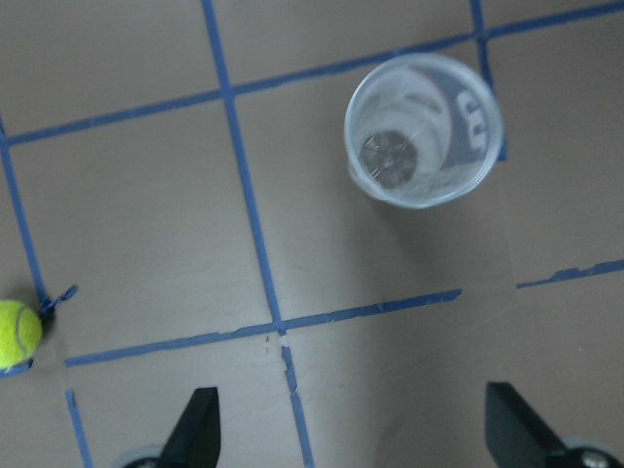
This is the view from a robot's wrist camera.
How much distance separates the camera from the spot at (54,55)? Roughly is fine. Tell me briefly. Roughly 18 inches from the viewpoint.
Distance of the spot at (289,303) from the lens? Roughly is fine. Tell me briefly. The spot at (289,303) sits about 18 inches away.
Along the viewing direction, how far away is the spot at (209,182)? Roughly is fine. Tell me briefly. About 18 inches.
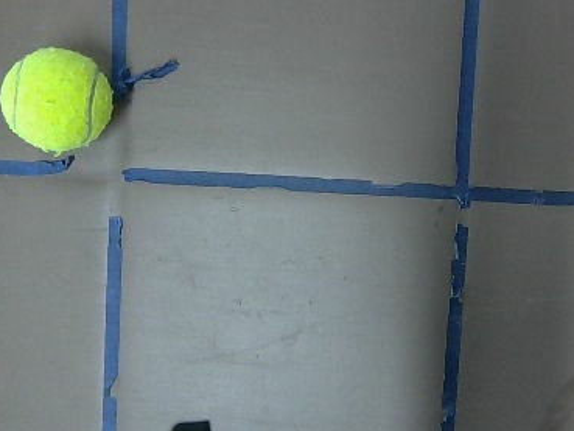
How much distance separates the camera from the spot at (336,42)? Roughly is fine. Tell me briefly. Roughly 19 inches from the viewpoint.
Distance of the spot at (321,333) from the lens? Roughly is fine. Tell me briefly. The spot at (321,333) sits about 20 inches away.
Along the viewing direction, how far away is the spot at (389,307)? Roughly is fine. Tell me briefly. About 20 inches.
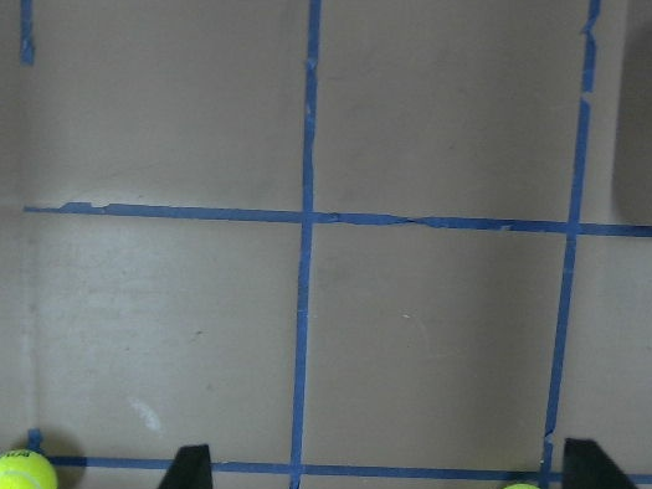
How much distance separates the camera from the spot at (484,125)? Roughly is fine. Tell me briefly. Roughly 20 inches from the viewpoint.
Distance of the spot at (430,402) from the lens? Roughly is fine. Tell me briefly. The spot at (430,402) sits about 21 inches away.
Along the viewing direction, how far away is the spot at (306,469)? Roughly is fine. Tell me briefly. About 22 inches.
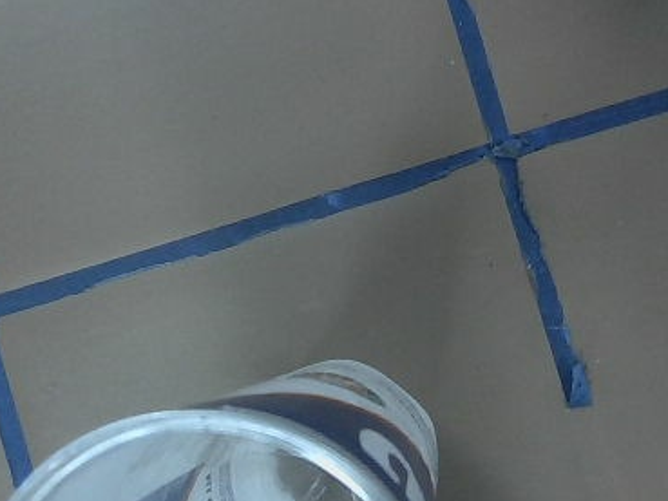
How much distance separates the camera from the spot at (379,158)? Roughly is fine. Tell me briefly. Roughly 15 inches from the viewpoint.
Distance of the spot at (665,322) from the lens? Roughly is fine. Tell me briefly. The spot at (665,322) sits about 14 inches away.
Along the viewing direction, how far away is the spot at (524,205)? Roughly is fine. Tell me briefly. About 15 inches.
